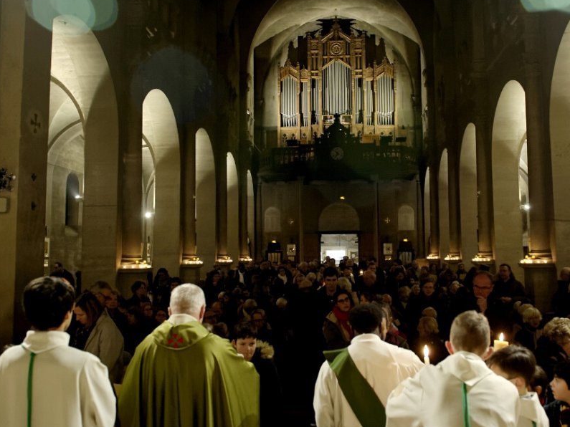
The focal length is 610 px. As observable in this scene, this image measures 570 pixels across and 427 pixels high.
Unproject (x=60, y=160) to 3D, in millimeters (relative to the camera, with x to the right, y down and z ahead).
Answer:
(-7360, -1765, 20348)

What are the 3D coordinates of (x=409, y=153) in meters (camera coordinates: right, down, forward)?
(5.72, -2.75, 27.66)

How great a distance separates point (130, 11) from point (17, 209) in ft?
20.1

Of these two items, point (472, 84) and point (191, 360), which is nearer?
point (191, 360)

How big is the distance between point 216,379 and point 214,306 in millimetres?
4081

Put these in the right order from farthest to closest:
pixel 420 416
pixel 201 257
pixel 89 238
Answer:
1. pixel 201 257
2. pixel 89 238
3. pixel 420 416

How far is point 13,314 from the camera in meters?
7.55

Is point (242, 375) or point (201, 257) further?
point (201, 257)

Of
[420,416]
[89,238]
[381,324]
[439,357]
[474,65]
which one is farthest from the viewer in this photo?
[474,65]

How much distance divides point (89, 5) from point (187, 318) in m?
8.23

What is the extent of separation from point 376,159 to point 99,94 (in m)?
17.8

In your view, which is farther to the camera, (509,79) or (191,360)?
(509,79)

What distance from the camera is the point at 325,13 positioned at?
91.3ft

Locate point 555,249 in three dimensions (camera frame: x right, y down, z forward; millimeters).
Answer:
(5034, 674, 11181)

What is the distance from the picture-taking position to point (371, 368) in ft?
11.0

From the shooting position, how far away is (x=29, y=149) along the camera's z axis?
7944 mm

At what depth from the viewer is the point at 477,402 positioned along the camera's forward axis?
276 centimetres

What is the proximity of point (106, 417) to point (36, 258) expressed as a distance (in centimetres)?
568

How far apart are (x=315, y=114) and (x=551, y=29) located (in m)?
21.3

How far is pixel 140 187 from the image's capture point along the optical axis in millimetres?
12507

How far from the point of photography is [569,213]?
36.5 feet

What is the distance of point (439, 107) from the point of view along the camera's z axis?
21.3m

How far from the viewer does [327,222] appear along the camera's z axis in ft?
97.1
